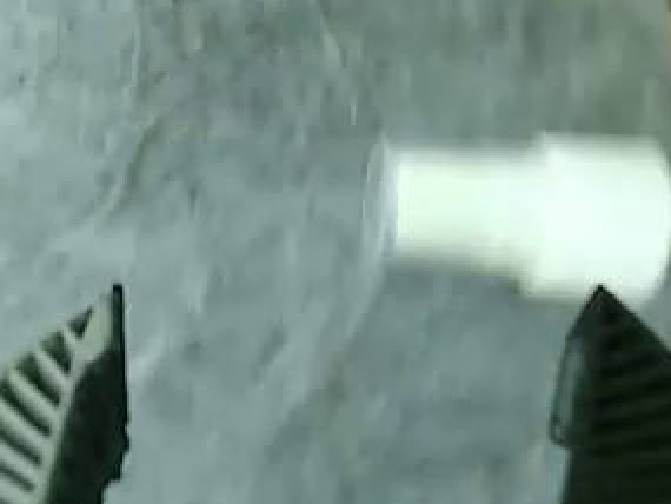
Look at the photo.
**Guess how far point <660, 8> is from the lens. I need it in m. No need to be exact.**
0.17 m

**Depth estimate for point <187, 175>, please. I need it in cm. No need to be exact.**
16 cm

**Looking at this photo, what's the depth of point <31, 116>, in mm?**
160 mm

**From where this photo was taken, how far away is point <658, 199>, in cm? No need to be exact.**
16 cm

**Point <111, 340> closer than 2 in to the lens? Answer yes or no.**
no

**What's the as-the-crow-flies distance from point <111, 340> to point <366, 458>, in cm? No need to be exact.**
7 cm

